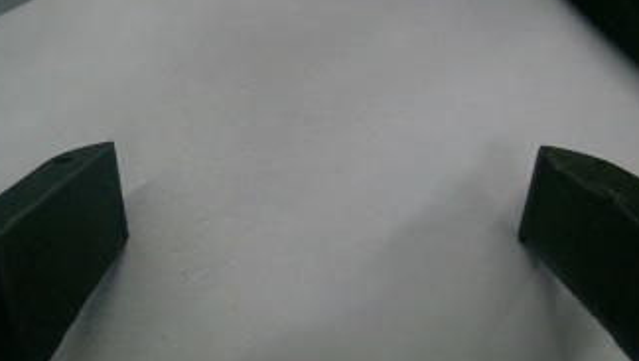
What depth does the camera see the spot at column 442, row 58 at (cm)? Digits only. 12.3
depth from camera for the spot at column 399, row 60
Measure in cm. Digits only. 12.1
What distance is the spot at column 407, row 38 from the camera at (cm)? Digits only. 12.5
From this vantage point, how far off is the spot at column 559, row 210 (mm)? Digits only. 80
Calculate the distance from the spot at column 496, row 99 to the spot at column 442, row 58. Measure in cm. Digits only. 1.9
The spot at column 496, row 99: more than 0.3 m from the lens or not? Nope
